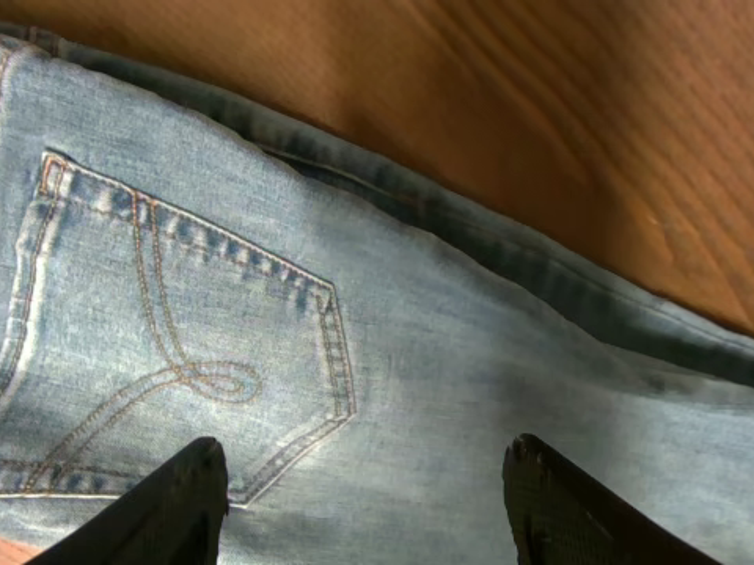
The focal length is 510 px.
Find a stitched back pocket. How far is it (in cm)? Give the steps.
Position in the image: (176, 339)
Edges: (7, 331), (323, 436)
Apparent span = √((323 - 7)² + (436 - 331)²) = 333 px
True span ≈ 13.8 cm
Distance = focal length · true span / apparent span = 510 · 13.8 / 333 = 21.1 cm
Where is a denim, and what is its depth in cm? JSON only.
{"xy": [165, 273], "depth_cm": 19.5}
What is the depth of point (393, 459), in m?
0.243
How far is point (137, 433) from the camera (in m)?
0.220
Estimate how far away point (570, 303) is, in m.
0.253
